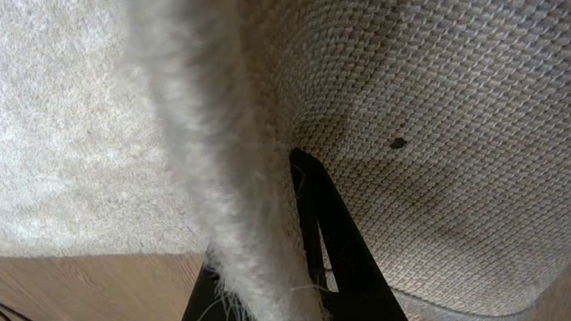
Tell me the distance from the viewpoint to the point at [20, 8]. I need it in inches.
10.0 in.
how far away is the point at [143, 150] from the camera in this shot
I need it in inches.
Maybe 12.5 in.
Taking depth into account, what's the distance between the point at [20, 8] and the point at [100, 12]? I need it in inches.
It comes to 2.2 in.
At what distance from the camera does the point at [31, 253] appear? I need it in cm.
Approximately 47.0 cm.
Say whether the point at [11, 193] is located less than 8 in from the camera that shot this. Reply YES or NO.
NO
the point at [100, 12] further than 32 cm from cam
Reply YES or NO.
NO
